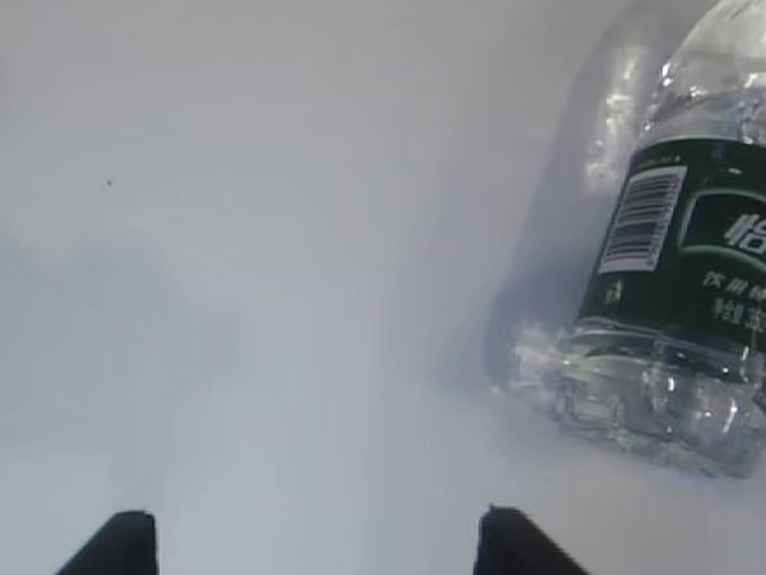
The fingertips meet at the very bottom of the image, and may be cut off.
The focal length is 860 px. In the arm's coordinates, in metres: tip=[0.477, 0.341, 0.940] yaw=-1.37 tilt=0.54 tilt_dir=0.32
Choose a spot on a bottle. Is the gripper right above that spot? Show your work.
Bottle: pixel (680, 353)
Spot straight below the gripper: (341, 526)
Gap right in the image ≈ 0.090 m
Gap up in the image ≈ 0.048 m
Image right, in the arm's axes = (cos(yaw), sin(yaw)) = (cos(-1.37), sin(-1.37)) = (0.199, -0.980)
Image up, in the arm's axes = (-sin(yaw), cos(yaw)) = (0.980, 0.199)
Move = gap right × image right + gap up × image up = 0.090 × (0.199, -0.980) + 0.048 × (0.980, 0.199) = (0.065, -0.079) m
Target = tip + move = (0.477, 0.341) + (0.065, -0.079) = (0.542, 0.262) m
Length of the move = √(0.065² + (-0.079)²) = 0.102 m
Lined up (within 0.02 m)? 0.102 ≥ 0.02, so no
